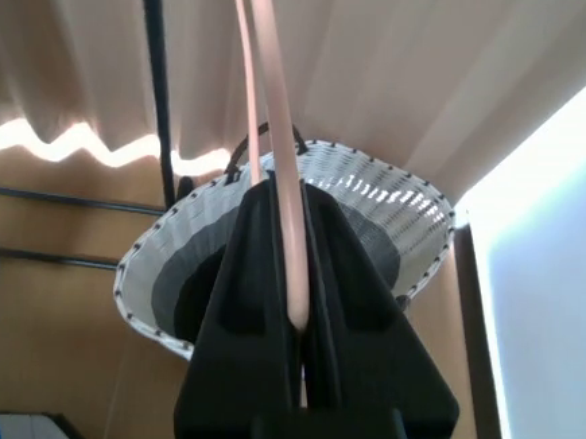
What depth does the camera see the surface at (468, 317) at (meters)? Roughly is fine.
1.04 meters.
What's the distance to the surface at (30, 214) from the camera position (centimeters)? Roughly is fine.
99 centimeters.
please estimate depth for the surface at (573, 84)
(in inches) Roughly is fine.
32 inches.
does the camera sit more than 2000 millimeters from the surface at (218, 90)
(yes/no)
No.
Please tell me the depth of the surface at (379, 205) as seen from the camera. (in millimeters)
806 millimeters.
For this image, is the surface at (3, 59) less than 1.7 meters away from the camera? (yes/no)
Yes.
